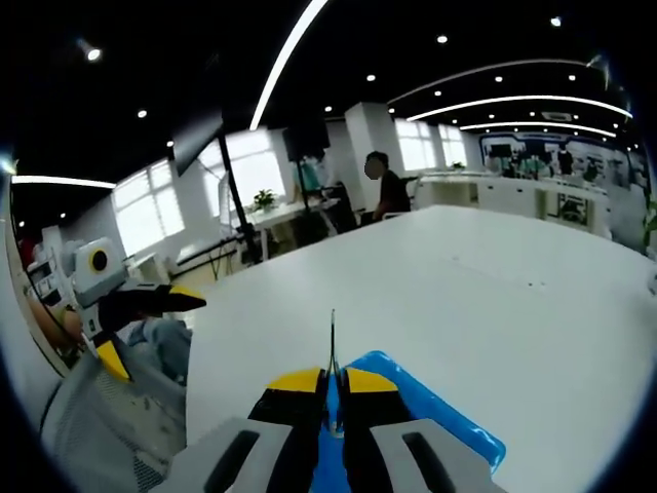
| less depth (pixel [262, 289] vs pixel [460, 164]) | pixel [262, 289] |
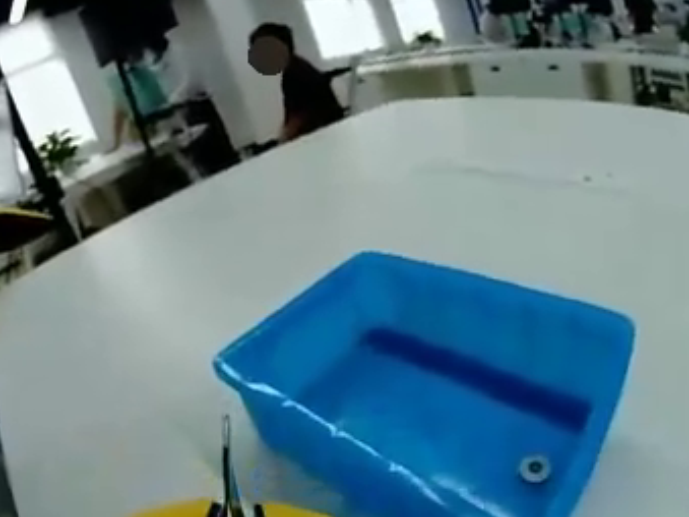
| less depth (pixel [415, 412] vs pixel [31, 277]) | pixel [415, 412] |
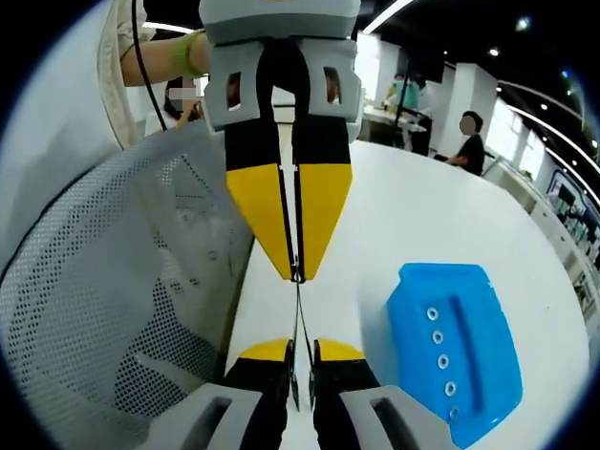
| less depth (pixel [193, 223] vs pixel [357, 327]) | pixel [357, 327] |
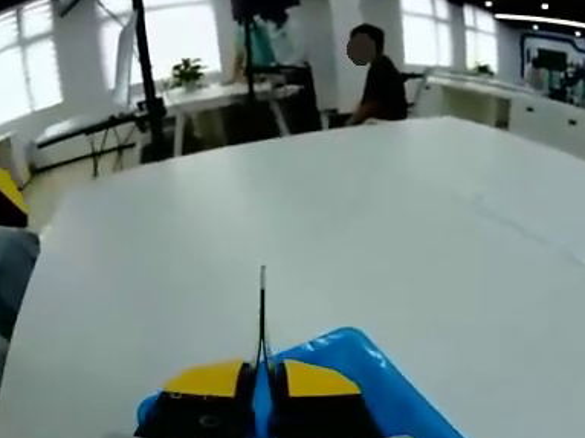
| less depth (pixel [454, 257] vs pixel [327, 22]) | pixel [454, 257] |
